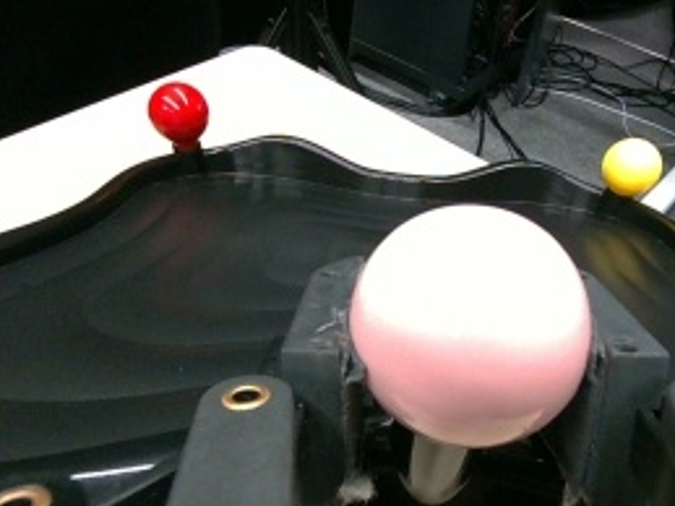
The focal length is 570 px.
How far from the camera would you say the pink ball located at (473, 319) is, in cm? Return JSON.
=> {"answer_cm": 7.2}
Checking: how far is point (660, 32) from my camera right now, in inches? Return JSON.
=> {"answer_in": 73.7}
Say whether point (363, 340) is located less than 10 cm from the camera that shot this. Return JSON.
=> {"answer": true}
